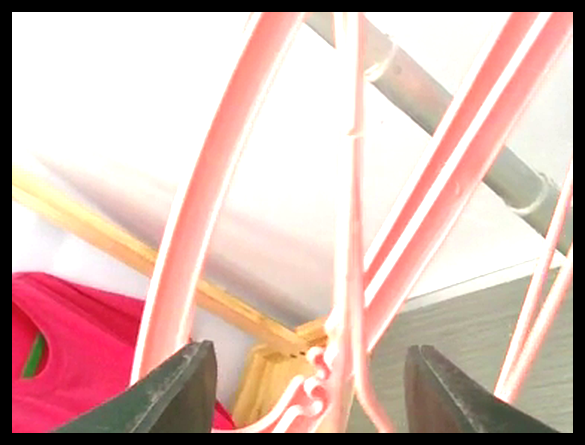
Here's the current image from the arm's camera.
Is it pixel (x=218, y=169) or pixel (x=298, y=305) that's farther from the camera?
Pixel (x=298, y=305)
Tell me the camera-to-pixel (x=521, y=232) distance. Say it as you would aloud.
Twenty-six inches
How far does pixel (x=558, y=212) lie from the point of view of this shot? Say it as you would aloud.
Fourteen inches
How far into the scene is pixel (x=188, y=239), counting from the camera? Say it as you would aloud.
Nine inches
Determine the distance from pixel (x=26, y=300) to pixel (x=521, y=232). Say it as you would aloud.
Twenty-three inches
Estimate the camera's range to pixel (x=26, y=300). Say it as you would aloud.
Thirty-one inches
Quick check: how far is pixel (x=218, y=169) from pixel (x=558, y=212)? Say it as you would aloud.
Eight inches
